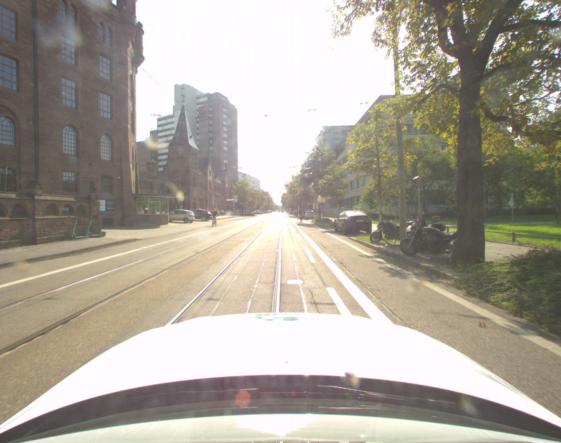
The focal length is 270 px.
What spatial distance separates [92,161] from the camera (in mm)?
23071

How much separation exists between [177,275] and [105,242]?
9.15m

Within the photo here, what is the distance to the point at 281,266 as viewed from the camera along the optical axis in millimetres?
7502

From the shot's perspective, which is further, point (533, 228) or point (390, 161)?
point (533, 228)

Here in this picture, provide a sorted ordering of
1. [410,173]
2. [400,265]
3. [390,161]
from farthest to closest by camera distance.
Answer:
[410,173]
[390,161]
[400,265]

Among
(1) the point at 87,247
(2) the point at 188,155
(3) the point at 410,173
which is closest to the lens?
(1) the point at 87,247

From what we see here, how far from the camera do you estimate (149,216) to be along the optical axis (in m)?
27.8

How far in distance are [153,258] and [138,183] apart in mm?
25628

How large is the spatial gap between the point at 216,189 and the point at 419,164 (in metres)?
46.4

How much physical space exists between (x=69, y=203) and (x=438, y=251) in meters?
17.0

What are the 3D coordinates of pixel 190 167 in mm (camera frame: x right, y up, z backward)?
(-14989, 8807, -44317)

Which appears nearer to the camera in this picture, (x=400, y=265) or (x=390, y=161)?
(x=400, y=265)

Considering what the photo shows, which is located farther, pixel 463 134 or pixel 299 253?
pixel 299 253

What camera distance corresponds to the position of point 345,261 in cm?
826

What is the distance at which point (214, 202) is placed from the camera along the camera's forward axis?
60932 millimetres

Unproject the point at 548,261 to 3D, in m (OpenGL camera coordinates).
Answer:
(4.49, -0.65, -4.74)

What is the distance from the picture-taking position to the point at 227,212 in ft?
234

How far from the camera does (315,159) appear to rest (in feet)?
117

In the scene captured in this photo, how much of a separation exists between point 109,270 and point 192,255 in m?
2.64

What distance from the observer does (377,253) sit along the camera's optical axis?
10.2 meters

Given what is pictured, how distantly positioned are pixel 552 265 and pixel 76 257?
12977mm

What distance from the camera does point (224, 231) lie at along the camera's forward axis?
20822 millimetres

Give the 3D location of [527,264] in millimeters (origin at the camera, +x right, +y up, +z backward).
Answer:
(4244, -728, -4840)
